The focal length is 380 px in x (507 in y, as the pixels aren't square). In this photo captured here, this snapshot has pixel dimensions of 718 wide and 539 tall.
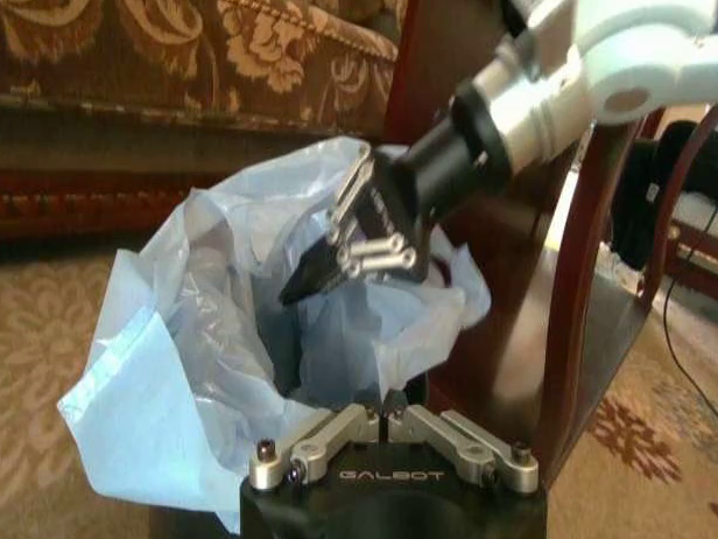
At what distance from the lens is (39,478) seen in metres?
0.448

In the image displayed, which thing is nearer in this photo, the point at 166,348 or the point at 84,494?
the point at 166,348

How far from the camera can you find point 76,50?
564 mm

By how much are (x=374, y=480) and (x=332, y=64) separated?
900 mm

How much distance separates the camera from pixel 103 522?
1.421 feet

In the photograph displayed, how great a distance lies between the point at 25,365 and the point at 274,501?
24.85 inches

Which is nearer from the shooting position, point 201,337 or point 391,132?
point 201,337

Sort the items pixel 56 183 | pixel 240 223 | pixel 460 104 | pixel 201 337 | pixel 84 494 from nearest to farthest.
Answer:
pixel 201 337 → pixel 460 104 → pixel 240 223 → pixel 84 494 → pixel 56 183

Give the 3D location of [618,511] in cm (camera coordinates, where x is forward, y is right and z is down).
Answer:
(67.4, 46.9, 32.8)

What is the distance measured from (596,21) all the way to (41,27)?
0.677 m

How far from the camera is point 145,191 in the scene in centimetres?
75.7

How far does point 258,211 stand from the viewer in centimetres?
32.6

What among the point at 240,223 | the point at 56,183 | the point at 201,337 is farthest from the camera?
the point at 56,183

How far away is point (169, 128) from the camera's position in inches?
29.66

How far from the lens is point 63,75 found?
55.9 centimetres

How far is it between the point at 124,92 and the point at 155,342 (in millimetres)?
564

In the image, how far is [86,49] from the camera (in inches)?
22.49

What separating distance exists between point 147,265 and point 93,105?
1.632 ft

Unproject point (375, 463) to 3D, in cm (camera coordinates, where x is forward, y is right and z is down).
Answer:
(13.4, 0.6, 5.2)

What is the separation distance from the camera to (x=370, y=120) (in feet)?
3.449

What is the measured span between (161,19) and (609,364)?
1147 mm

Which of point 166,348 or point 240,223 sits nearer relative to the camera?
point 166,348

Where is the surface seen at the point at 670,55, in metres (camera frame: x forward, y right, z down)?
(0.236, 0.195, -0.100)
